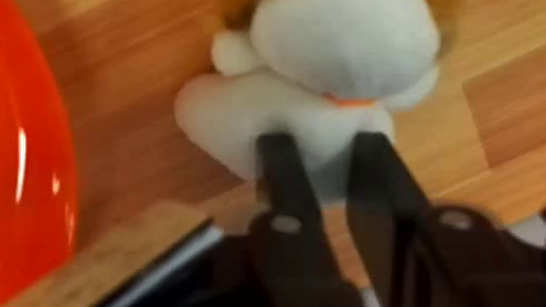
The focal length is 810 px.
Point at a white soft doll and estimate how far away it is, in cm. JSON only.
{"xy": [327, 46], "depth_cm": 16.5}
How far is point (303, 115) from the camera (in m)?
0.171
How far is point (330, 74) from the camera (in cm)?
16.7
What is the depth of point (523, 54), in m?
0.201
